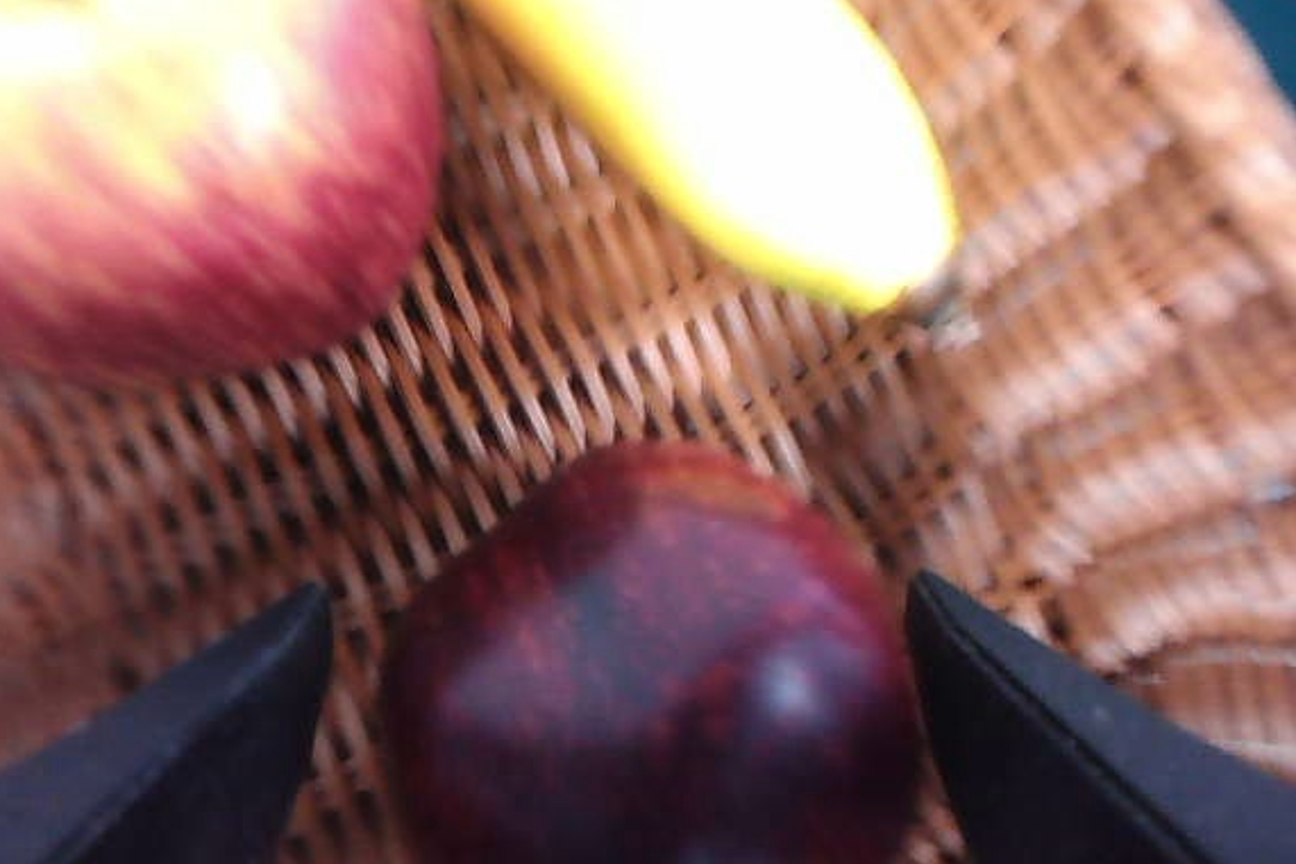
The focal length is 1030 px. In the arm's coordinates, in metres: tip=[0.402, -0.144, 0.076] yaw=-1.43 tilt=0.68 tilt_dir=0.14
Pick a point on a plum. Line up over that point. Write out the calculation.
Plum: at (650, 685)
Where the gripper would land: (631, 607)
Gap right in the picture ≈ 0.002 m
Gap up in the picture ≈ -0.009 m
Picture right, in the arm's axes = (cos(yaw), sin(yaw)) = (cos(-1.43), sin(-1.43)) = (0.140, -0.990)
Picture up, in the arm's axes = (-sin(yaw), cos(yaw)) = (0.990, 0.140)
Move = gap right × picture right + gap up × picture up = 0.002 × (0.140, -0.990) + (-0.009) × (0.990, 0.140) = (-0.009, -0.003) m
New position = tip + move = (0.402, -0.144) + (-0.009, -0.003) = (0.393, -0.147) m
Distance to move = √((-0.009)² + (-0.003)²) = 0.009 m
Lined up before the move (within 0.02 m)? 0.009 < 0.02, so yes
